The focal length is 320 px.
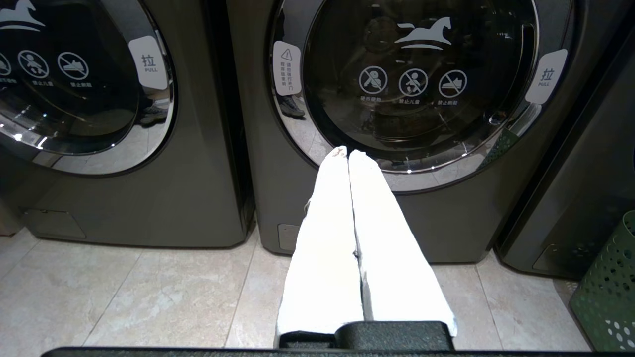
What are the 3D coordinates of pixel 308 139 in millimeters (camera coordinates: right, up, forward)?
(-21, 88, 681)

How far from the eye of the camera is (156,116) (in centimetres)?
68.3

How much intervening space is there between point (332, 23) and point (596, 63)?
1.585 feet

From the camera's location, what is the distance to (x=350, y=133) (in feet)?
2.250

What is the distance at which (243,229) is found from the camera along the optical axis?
96.4 centimetres

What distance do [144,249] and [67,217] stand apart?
8.57 inches

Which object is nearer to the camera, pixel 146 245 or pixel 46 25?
pixel 46 25

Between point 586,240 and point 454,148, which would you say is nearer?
point 454,148

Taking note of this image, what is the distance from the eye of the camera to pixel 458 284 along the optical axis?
912 millimetres

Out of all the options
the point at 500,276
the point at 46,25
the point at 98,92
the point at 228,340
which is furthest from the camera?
the point at 500,276

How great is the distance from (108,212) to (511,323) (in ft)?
3.598

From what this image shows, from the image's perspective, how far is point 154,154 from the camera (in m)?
0.748

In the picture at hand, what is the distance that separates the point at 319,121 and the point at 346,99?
6.9 cm

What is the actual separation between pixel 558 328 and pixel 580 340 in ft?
0.154

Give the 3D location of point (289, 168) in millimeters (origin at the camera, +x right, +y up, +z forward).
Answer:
(-65, 29, 744)

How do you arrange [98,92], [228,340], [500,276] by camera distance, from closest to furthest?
1. [98,92]
2. [228,340]
3. [500,276]

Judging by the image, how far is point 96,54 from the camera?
61.1 cm

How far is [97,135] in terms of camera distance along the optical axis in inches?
28.83

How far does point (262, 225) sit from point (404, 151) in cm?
42.8

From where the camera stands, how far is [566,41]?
548mm

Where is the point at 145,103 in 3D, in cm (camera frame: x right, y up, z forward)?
(-35.5, 15.8, 66.8)

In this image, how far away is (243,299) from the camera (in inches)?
34.03

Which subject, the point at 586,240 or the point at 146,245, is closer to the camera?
the point at 586,240
